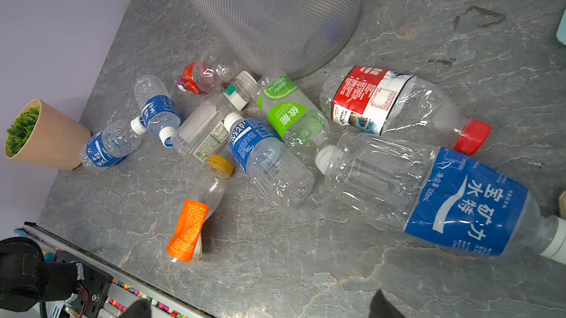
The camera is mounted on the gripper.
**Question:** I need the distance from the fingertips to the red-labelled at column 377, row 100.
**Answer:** 26.1 cm

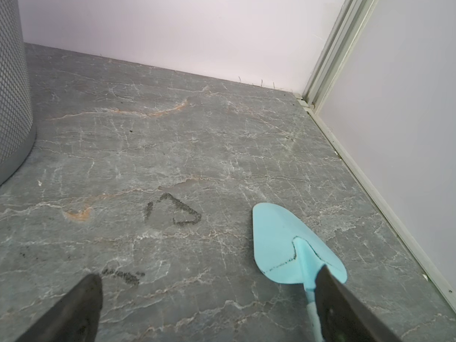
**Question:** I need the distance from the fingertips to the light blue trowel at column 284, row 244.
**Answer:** 11.9 cm

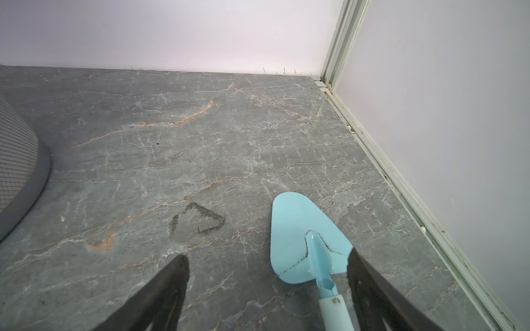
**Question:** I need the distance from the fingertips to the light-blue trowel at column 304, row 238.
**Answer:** 7.3 cm

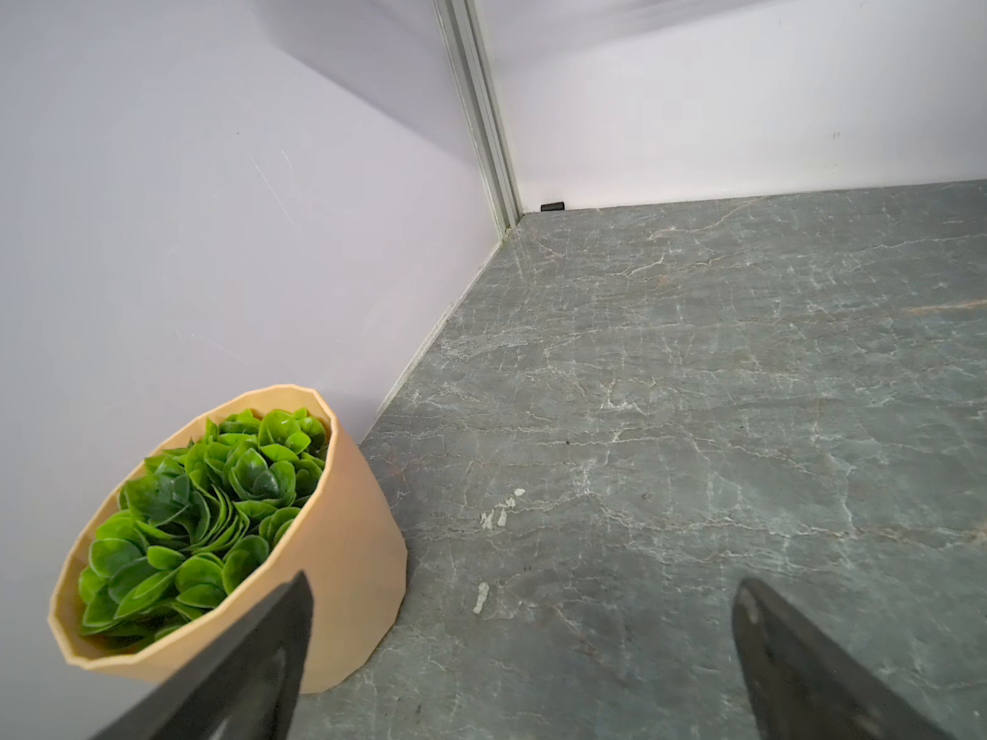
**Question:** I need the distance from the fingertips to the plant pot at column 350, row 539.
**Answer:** 14.6 cm

